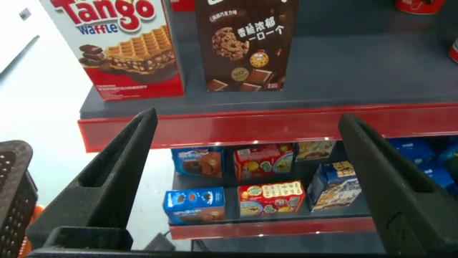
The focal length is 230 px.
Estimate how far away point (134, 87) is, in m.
0.27
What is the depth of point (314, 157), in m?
0.68
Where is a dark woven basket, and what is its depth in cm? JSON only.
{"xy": [18, 188], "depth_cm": 29.9}
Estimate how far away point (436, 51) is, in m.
0.32
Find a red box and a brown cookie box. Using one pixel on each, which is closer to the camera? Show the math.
Red box: pixel (273, 198), depth ≈ 54.6 cm
Brown cookie box: pixel (245, 26), depth ≈ 21.6 cm
Depths: 21.6 < 54.6
Answer: brown cookie box
